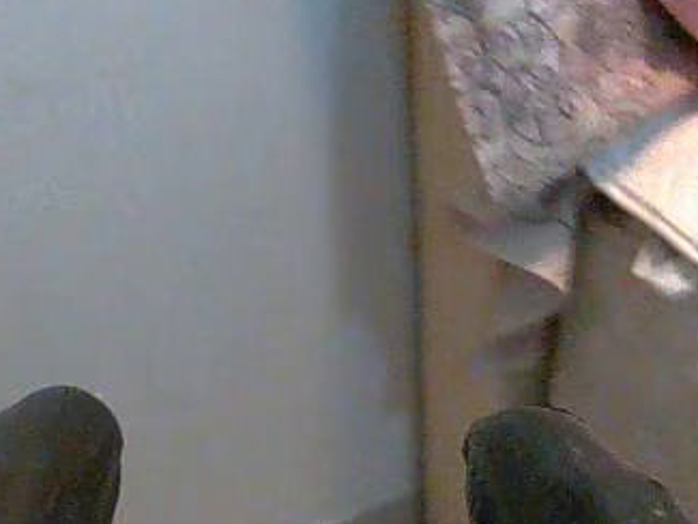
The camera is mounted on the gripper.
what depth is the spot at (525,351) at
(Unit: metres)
0.800 m
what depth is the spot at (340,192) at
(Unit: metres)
0.835 m
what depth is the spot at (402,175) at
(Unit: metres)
0.862 m
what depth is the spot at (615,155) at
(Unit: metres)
0.689 m
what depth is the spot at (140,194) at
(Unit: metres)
0.734 m
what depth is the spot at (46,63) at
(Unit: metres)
0.656 m
